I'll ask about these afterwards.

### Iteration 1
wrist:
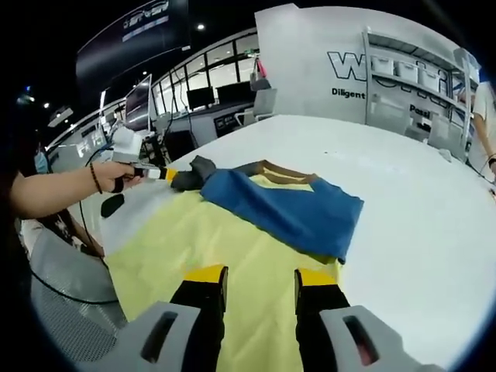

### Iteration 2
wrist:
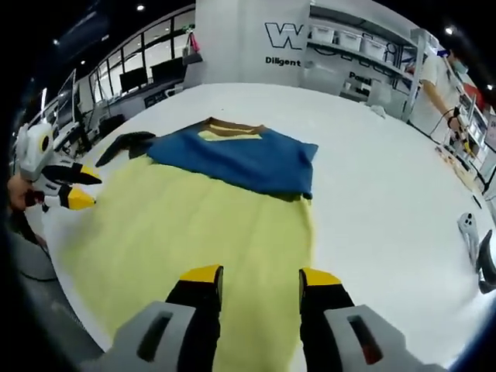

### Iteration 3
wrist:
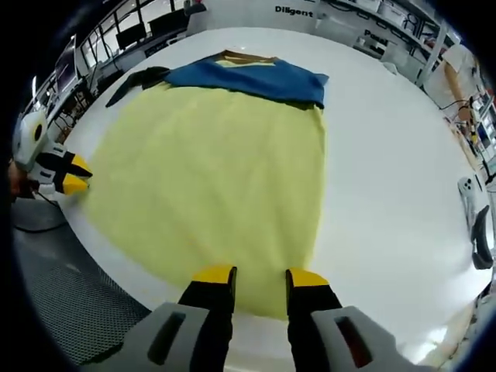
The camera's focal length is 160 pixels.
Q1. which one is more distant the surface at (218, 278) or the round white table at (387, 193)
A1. The round white table at (387, 193).

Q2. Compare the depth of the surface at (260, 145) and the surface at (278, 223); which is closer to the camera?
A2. The surface at (278, 223).

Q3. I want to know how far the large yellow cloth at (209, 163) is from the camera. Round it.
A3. 16 cm.

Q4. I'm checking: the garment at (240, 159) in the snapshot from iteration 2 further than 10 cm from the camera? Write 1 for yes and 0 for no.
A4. 1

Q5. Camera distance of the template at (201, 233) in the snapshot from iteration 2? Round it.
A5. 17 cm.

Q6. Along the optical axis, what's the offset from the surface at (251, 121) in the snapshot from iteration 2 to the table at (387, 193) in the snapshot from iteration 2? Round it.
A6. -16 cm.

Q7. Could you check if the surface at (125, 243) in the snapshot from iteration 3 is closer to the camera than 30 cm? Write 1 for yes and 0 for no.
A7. 1

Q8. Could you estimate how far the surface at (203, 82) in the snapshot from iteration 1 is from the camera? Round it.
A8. 352 cm.

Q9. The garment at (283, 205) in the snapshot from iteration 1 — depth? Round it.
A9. 28 cm.

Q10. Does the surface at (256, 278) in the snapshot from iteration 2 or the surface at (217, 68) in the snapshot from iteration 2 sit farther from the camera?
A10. The surface at (217, 68) in the snapshot from iteration 2.

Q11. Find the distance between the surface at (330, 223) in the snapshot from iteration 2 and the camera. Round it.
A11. 18 cm.

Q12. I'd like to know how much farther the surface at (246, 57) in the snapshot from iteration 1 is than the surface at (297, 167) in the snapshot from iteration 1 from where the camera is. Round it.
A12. 226 cm.

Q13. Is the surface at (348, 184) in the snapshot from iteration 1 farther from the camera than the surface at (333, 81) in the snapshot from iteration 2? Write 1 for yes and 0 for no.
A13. 0

